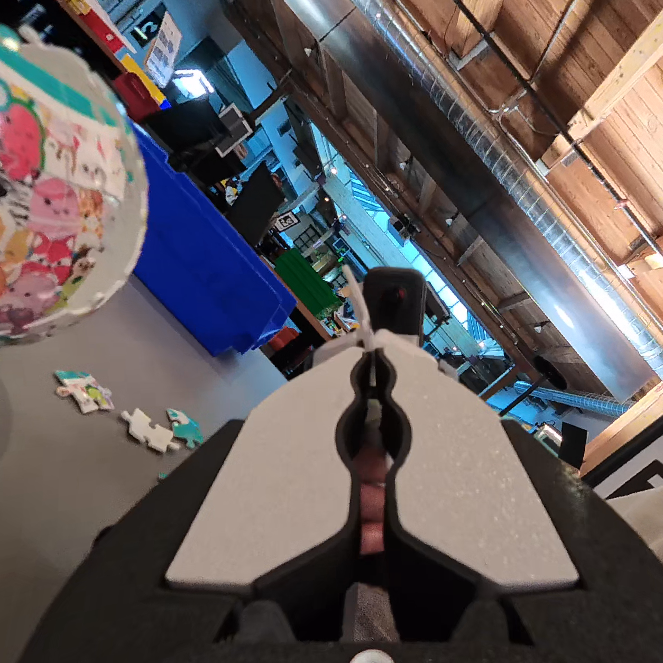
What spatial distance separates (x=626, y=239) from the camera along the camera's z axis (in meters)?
3.861

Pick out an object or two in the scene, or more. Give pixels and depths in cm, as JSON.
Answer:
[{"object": "blue bin", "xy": [211, 270], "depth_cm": 48.6}, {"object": "table", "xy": [8, 507], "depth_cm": 16.8}]

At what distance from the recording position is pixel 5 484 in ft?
0.572

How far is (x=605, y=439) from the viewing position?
3780 millimetres

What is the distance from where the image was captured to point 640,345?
3488 millimetres

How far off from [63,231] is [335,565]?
5.43 inches

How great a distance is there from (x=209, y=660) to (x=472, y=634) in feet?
0.108

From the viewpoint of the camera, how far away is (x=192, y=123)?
297.5 centimetres

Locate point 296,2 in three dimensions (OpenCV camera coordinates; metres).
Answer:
(-0.255, -3.148, 4.710)

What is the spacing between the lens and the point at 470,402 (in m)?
0.096

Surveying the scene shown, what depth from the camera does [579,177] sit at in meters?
3.921

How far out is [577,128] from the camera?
3.215 meters

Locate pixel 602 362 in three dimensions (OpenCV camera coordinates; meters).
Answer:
(2.822, 0.348, 4.054)
